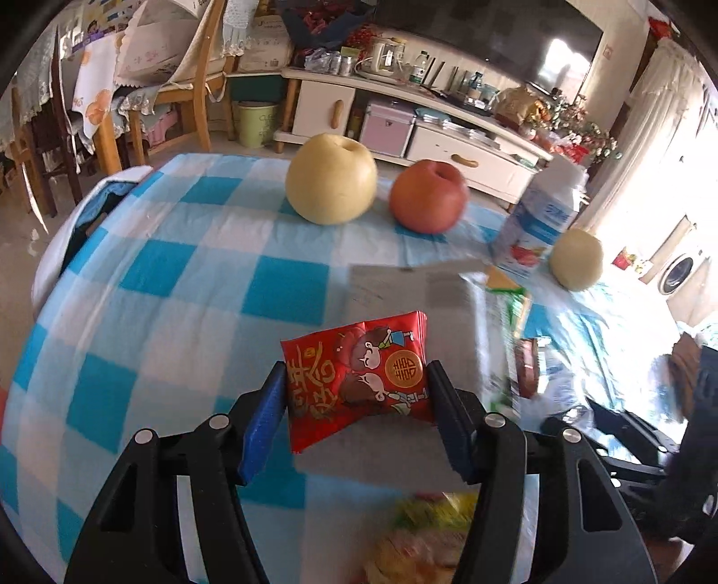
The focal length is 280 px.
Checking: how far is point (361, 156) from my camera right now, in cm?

20.2

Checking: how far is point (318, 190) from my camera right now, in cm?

20.0

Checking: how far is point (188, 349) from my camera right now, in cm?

14.4

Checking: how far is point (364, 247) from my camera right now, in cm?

23.3

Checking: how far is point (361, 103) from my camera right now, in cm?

103.4

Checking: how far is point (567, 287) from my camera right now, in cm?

27.1

